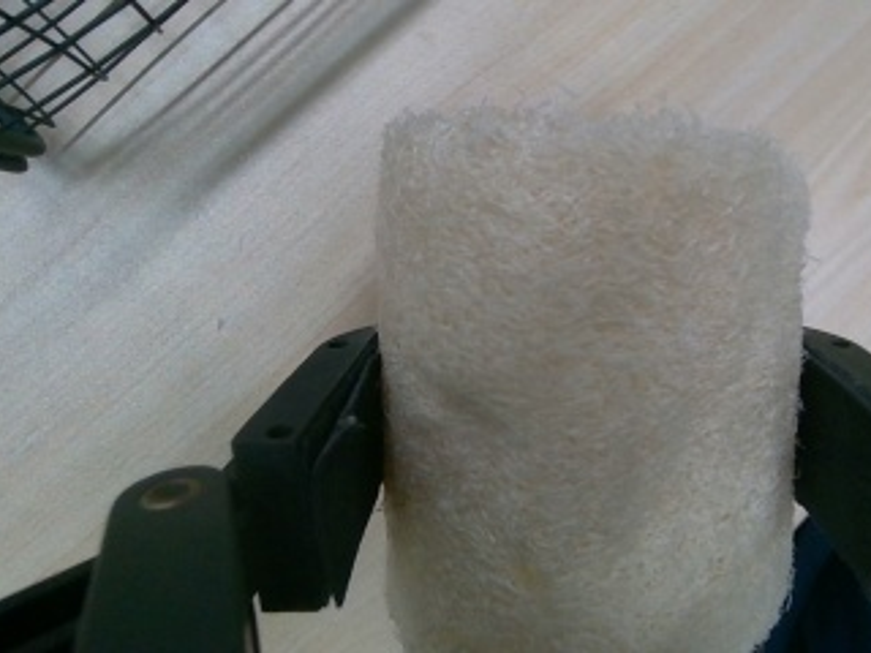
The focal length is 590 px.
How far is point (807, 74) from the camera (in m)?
0.16
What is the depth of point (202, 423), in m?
0.13
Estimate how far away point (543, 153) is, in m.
0.07
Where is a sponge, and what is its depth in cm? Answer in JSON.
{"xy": [589, 382], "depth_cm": 7.0}
